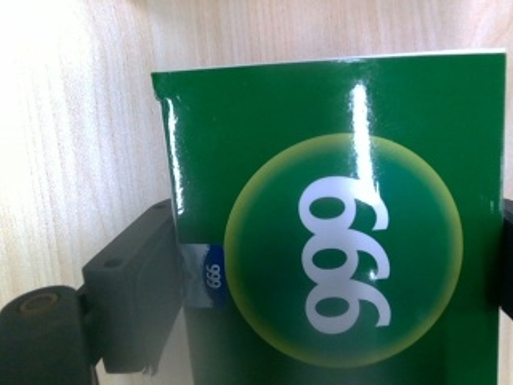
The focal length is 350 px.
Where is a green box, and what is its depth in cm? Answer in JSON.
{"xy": [337, 154], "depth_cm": 7.5}
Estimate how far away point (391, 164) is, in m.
0.075
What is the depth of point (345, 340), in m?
0.082
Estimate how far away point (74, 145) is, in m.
0.148
